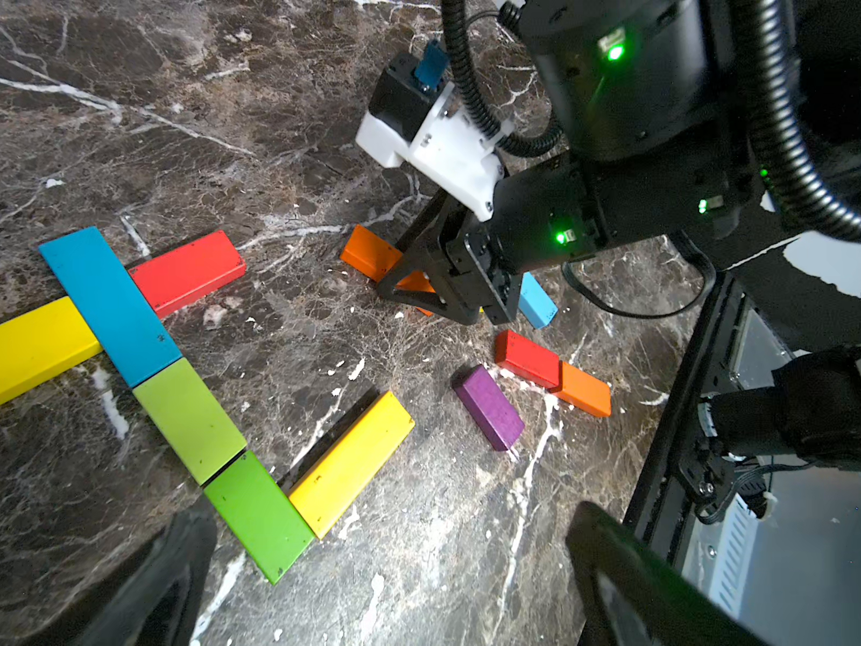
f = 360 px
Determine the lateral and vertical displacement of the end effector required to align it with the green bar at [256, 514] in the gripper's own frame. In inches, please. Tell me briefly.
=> The gripper should go 2.7in left and 3.6in down.
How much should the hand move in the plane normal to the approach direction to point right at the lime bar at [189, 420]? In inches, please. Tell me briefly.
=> It's 4.2in left and 2.0in down.
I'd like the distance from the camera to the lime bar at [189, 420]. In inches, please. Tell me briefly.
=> That's 7.8in.
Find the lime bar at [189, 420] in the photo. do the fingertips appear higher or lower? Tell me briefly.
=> The fingertips are lower in the photo.
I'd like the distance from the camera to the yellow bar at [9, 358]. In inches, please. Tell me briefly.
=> That's 6.9in.
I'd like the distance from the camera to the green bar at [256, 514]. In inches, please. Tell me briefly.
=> That's 7.7in.
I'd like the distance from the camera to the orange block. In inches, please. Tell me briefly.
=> That's 11.3in.
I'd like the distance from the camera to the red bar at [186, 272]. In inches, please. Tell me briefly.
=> That's 8.9in.
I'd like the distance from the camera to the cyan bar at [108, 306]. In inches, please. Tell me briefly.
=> That's 7.9in.
